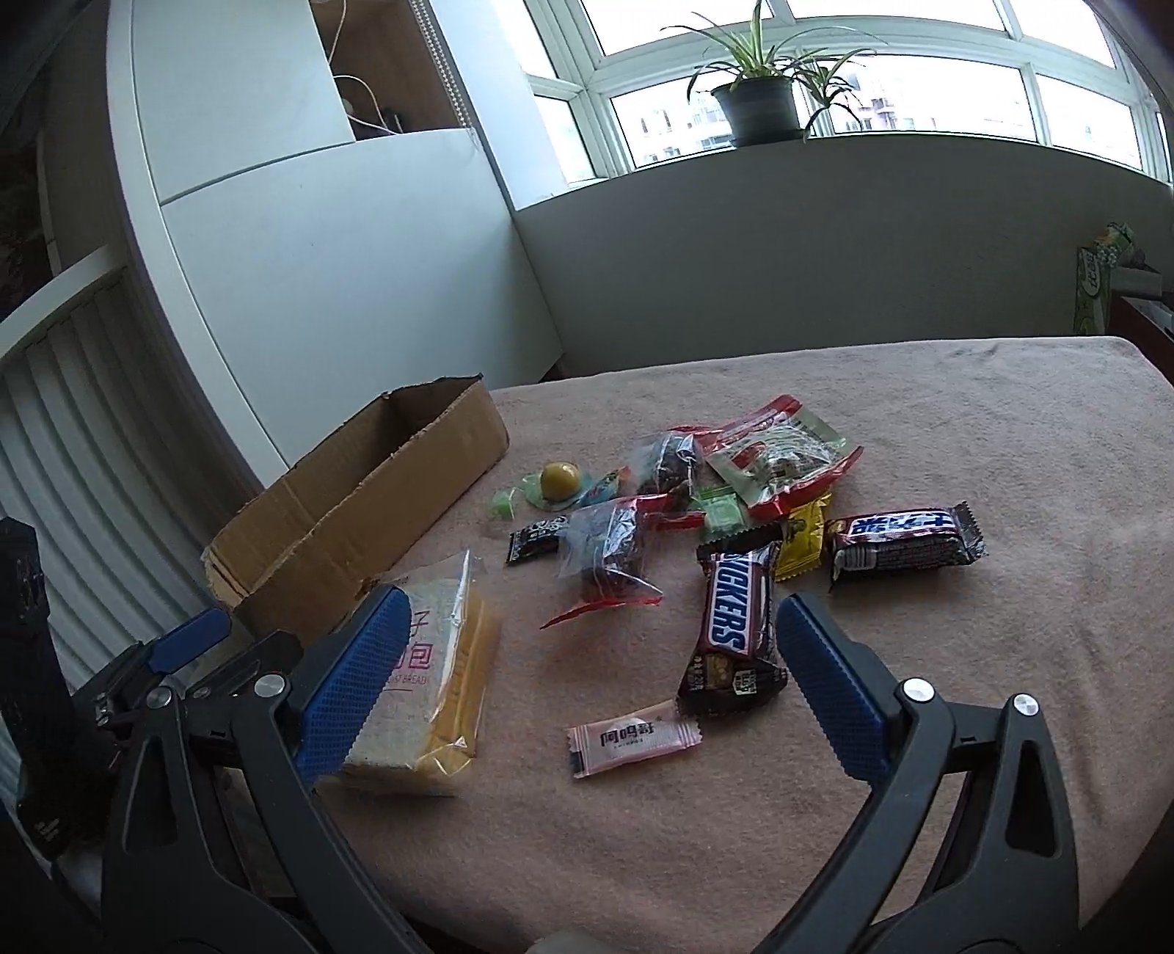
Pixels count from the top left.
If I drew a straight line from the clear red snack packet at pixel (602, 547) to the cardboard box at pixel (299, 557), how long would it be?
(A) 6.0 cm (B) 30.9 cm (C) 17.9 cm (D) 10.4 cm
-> C
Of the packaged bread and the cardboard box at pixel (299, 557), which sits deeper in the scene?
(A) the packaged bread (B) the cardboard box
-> B
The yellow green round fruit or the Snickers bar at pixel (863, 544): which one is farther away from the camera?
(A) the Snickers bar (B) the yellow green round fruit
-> B
